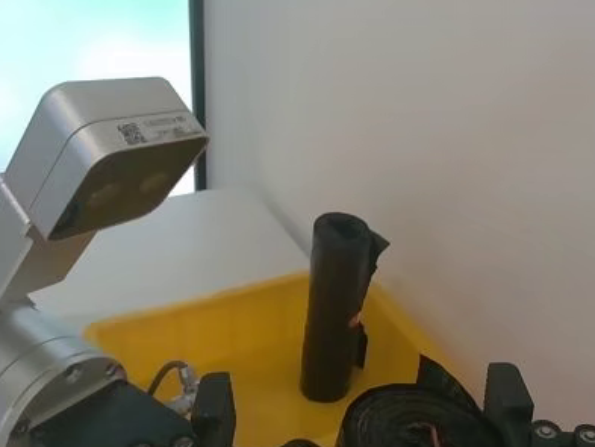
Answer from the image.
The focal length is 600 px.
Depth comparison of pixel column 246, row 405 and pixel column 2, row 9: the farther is pixel column 2, row 9.
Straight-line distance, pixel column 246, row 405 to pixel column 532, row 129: 30 cm.
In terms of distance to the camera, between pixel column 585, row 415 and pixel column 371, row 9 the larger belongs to pixel column 371, row 9.
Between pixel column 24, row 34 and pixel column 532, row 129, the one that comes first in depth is pixel column 532, row 129.
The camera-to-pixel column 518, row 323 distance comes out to 40 cm.
